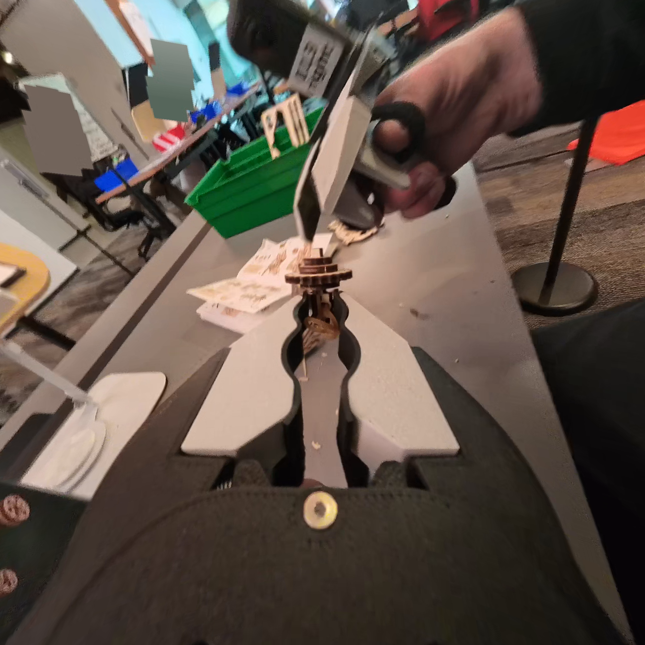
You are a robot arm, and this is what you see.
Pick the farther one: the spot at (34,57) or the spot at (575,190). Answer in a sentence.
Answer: Ranking the spot at (34,57) and the spot at (575,190) by depth, the farther comes out as the spot at (34,57).
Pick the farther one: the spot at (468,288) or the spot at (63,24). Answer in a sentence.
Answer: Ranking the spot at (468,288) and the spot at (63,24) by depth, the farther comes out as the spot at (63,24).
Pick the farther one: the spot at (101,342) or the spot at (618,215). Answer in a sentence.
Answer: Ranking the spot at (101,342) and the spot at (618,215) by depth, the farther comes out as the spot at (618,215).
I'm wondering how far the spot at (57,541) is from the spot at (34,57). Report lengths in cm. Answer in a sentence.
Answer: The spot at (57,541) lies at a distance from the spot at (34,57) of about 781.4 centimetres.
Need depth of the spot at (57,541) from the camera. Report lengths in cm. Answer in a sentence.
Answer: The spot at (57,541) sits 20.8 centimetres from the camera.
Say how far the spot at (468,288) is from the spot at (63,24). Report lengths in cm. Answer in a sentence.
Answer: The direct distance between the spot at (468,288) and the spot at (63,24) works out to 749.4 centimetres.
